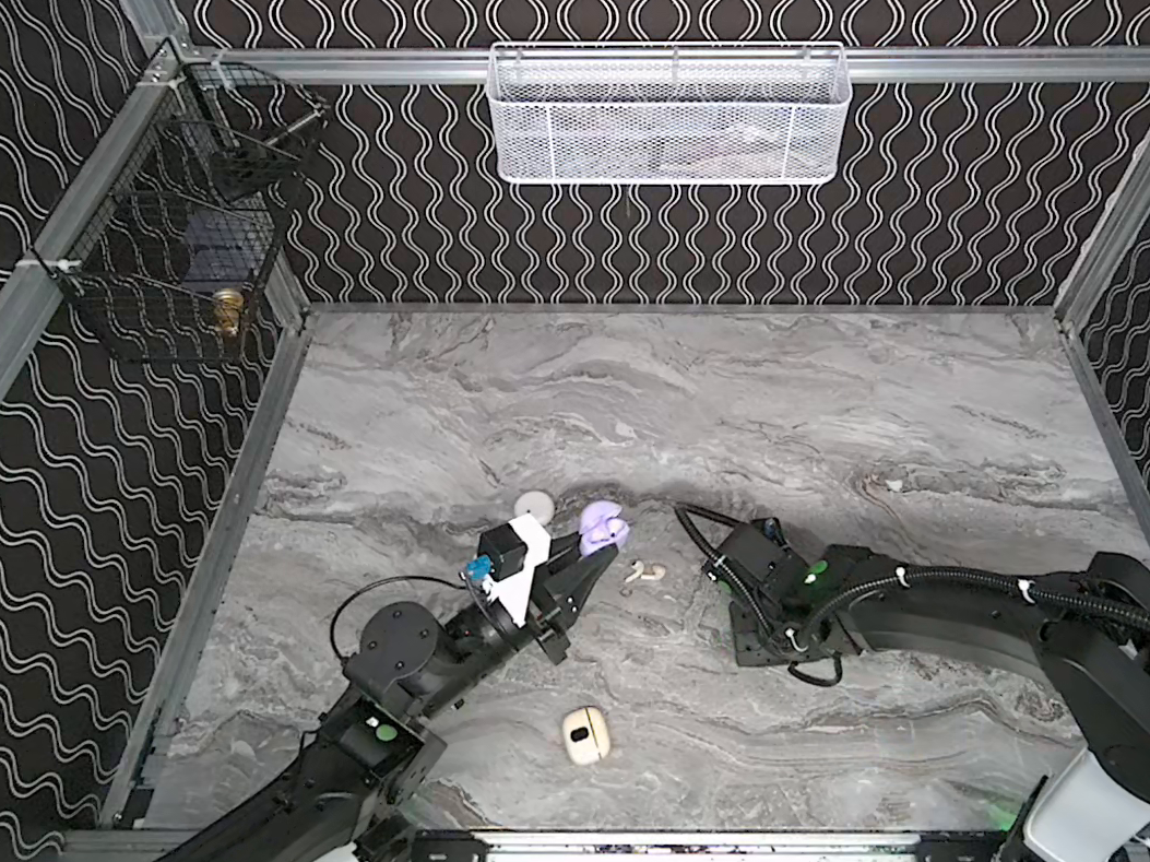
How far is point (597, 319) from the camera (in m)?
1.231
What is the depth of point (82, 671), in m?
0.814
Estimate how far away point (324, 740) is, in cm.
61.1
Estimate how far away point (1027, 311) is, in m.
1.239
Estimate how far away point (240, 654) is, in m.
0.899
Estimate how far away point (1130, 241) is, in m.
1.127
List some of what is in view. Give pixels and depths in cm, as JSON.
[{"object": "small brass object", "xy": [225, 300], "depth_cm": 83.7}, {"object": "black wire basket", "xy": [178, 228], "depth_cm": 96.2}, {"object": "white wire mesh basket", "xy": [640, 115], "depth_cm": 103.9}]
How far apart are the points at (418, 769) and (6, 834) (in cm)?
40.0
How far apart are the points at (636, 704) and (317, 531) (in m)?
0.443
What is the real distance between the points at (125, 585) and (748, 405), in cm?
76.7
